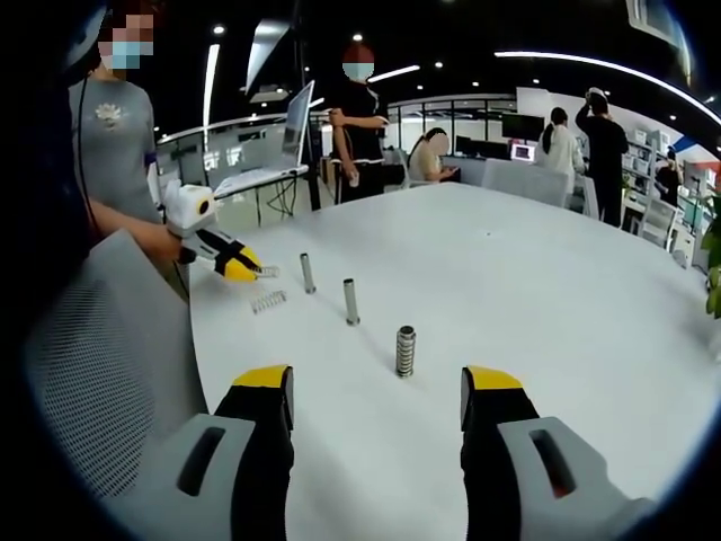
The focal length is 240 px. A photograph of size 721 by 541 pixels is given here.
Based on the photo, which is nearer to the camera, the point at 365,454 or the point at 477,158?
the point at 365,454

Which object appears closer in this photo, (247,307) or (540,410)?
(540,410)

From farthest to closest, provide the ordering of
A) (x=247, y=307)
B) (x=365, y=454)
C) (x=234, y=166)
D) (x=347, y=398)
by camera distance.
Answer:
(x=234, y=166)
(x=247, y=307)
(x=347, y=398)
(x=365, y=454)

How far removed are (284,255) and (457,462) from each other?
0.448 meters

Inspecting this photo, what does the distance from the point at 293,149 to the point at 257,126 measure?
4.854m

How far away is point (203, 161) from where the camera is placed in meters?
3.655

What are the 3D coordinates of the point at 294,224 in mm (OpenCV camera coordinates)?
(-210, -121, 641)

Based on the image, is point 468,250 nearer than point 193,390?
No

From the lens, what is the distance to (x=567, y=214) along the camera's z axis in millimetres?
695

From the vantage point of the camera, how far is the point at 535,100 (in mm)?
3036

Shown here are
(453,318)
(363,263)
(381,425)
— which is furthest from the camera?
(363,263)

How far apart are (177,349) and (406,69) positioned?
5389 mm

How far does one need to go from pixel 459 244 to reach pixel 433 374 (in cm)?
32.4

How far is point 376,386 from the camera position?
0.651 ft

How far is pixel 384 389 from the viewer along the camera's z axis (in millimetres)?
195

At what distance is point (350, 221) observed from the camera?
0.629m

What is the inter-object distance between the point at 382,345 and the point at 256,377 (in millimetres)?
171

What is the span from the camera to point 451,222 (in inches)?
23.27

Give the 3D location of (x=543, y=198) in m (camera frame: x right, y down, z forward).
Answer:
(0.824, -0.328, 0.883)

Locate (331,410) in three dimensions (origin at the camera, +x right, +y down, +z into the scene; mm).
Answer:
(-32, 121, 176)

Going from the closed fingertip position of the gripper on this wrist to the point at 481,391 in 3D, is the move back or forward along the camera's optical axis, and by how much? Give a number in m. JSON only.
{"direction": "back", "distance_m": 0.046}

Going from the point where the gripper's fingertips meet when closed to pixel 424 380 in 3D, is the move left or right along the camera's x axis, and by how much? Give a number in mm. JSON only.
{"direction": "right", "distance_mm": 46}

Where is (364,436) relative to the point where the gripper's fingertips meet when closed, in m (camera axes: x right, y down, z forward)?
(-0.008, 0.070, 0.028)

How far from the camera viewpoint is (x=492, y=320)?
10.28 inches

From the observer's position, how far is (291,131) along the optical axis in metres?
0.653

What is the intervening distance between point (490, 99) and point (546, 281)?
5.515 metres

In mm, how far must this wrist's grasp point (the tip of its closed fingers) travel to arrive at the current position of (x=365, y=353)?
113
